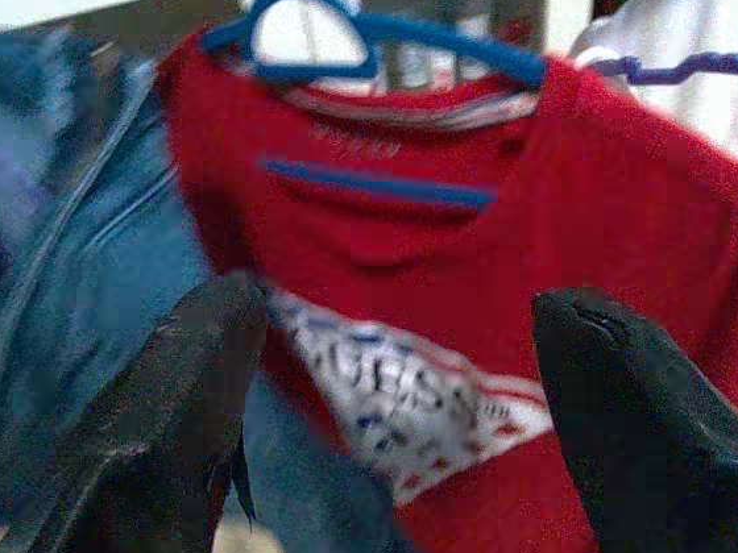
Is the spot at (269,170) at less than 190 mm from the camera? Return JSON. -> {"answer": false}
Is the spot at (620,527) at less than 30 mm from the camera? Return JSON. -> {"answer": false}
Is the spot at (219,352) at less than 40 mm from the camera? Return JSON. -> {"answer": false}
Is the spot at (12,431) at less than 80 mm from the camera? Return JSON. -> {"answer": false}
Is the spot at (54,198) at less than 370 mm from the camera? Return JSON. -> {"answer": true}
